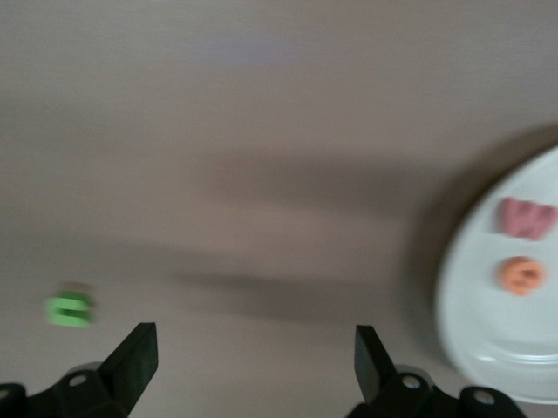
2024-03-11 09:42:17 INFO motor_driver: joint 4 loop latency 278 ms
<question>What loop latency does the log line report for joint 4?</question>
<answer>278 ms</answer>
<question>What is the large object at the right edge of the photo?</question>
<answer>A white plate</answer>
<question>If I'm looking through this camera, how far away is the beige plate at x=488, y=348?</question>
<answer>24.3 centimetres.</answer>
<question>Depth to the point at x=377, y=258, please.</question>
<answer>22.7 centimetres.</answer>
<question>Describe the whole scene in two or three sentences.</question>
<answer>A wrist camera looks down at a plain greyish-beige surface with soft shadows across it. A white plate at the right edge holds a pink letter-like piece and a round orange piece, while a small green piece lies on the surface at the left. Two black gripper fingers reach in from the bottom.</answer>
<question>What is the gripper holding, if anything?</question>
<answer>Nothing</answer>
